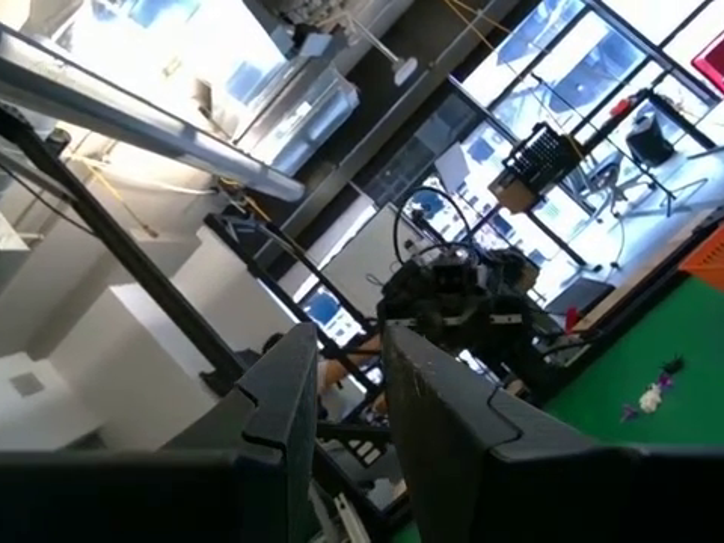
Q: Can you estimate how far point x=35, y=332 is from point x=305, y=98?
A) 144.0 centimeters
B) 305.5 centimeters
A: B) 305.5 centimeters
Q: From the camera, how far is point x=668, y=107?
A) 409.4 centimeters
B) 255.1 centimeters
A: A) 409.4 centimeters
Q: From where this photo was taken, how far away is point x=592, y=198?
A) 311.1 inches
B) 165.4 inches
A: B) 165.4 inches
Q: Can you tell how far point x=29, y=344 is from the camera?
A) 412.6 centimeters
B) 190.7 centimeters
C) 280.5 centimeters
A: A) 412.6 centimeters
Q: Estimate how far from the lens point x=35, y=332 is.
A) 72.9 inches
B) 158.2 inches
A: B) 158.2 inches
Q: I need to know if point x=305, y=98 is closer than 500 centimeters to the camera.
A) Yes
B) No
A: A) Yes
